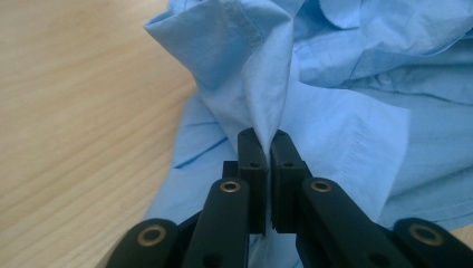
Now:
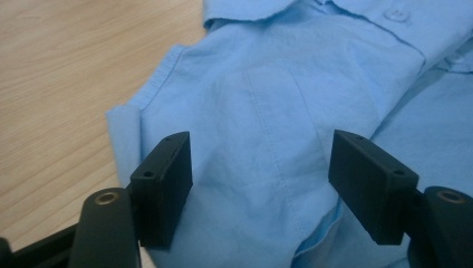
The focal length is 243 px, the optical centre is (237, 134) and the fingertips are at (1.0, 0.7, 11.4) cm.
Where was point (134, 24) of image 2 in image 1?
[104, 51]
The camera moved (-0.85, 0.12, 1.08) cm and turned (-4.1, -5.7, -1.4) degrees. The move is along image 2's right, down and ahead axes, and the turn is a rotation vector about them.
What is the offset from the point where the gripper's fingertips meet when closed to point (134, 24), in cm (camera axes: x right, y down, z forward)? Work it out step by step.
Same point in image 1: (104, 51)
Lens distortion: small
With the camera's turn undone = (104, 51) rotated by (4.1, 5.7, 1.4) degrees = (133, 33)
Disparity in y = 33 - 24 = 9 px, too small to triangulate
Depth by eye ≈ 20.3 cm
Right of the camera = (x - centre x) · depth / focal length = (134 - 237) · 20.3 / 243 = -8.6 cm
Down from the camera = (y - centre y) · depth / focal length = (24 - 134) · 20.3 / 243 = -9.2 cm
Offset = (right, down, depth) - fingertips = (-8.6, -9.2, 20.3) - (1.0, 0.7, 11.4) = (-9.6, -9.9, 8.9) cm
Between the fingers? no
